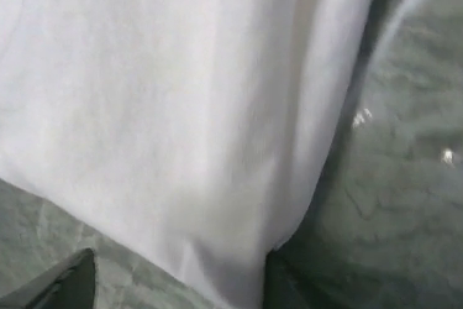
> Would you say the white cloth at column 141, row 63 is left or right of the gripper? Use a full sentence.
In the photo, the white cloth at column 141, row 63 is found to the left of the gripper.
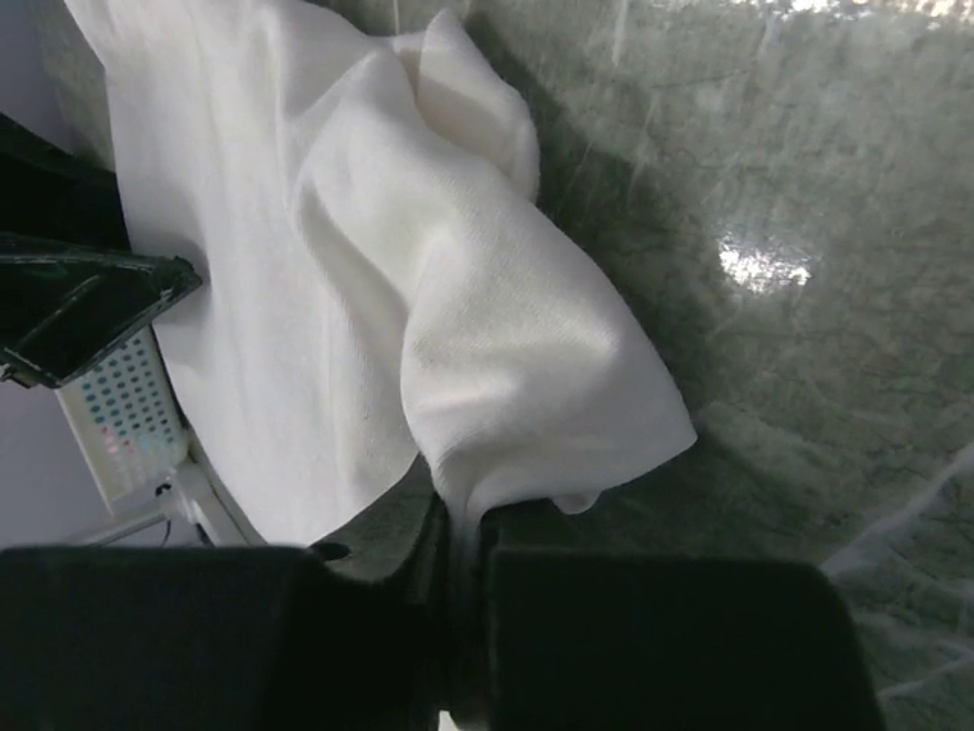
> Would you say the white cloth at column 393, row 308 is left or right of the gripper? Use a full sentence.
In the photo, the white cloth at column 393, row 308 is found to the left of the gripper.
